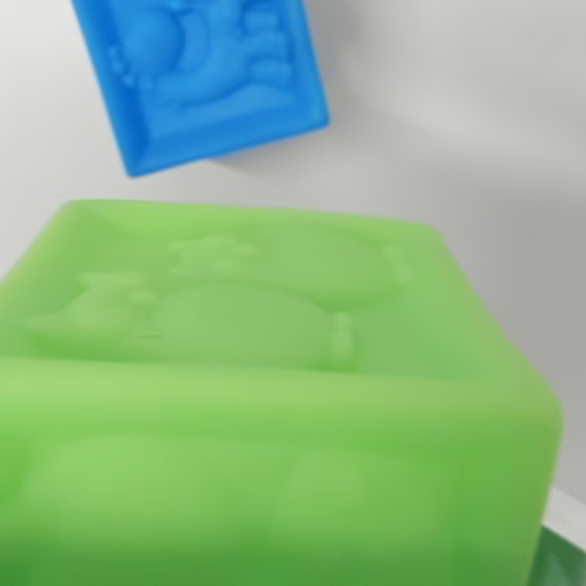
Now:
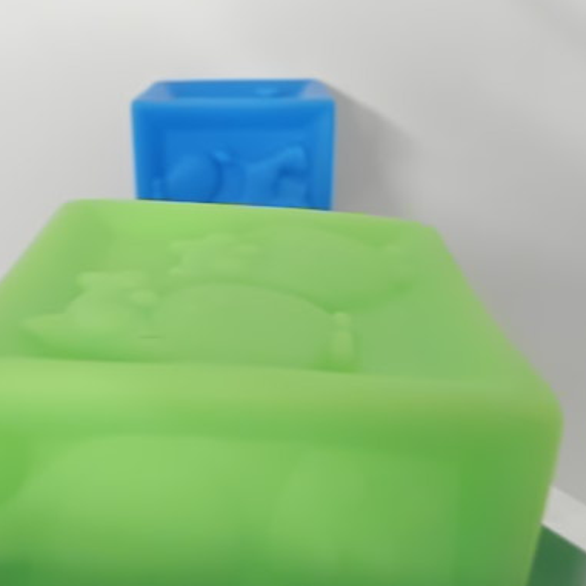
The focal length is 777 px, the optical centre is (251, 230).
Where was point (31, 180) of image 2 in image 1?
[1, 113]
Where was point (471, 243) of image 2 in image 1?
[487, 63]
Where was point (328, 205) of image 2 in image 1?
[305, 29]
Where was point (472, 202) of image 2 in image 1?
[477, 15]
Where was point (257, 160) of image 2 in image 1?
[215, 0]
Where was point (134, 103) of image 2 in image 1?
out of view
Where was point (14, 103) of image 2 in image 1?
out of view
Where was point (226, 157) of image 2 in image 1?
[180, 4]
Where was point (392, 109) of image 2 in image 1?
out of view
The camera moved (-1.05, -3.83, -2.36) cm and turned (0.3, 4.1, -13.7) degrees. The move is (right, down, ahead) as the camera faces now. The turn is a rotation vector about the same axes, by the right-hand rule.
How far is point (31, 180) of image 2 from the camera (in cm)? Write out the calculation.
In image 1: (1, 113)
Lens distortion: small
Without the rotation = (1, 113) rotated by (-0.3, -4.1, 13.7) degrees = (-25, 50)
Parallax in y = 50 − 180 = -130 px
Pixels from centre = 50 − 230 = -180 px
Depth = (focal length × move down − pixels from centre × move ahead) ÷ parallax = (777 × (-3.83) − (-180) × (-2.36)) ÷ (-130) = (-2975.91 − 424.8) ÷ (-130) = -3400.71 ÷ (-130) = 26.2 cm
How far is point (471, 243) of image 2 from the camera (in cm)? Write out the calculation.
In image 1: (487, 63)
Lens distortion: small
Without the rotation = (487, 63) rotated by (-0.3, -4.1, 13.7) degrees = (459, 123)
Parallax in y = 123 − 243 = -120 px
Pixels from centre = 123 − 230 = -107 px
Depth = (focal length × move down − pixels from centre × move ahead) ÷ parallax = (777 × (-3.83) − (-107) × (-2.36)) ÷ (-120) = (-2975.91 − 252.52) ÷ (-120) = -3228.43 ÷ (-120) = 26.9 cm
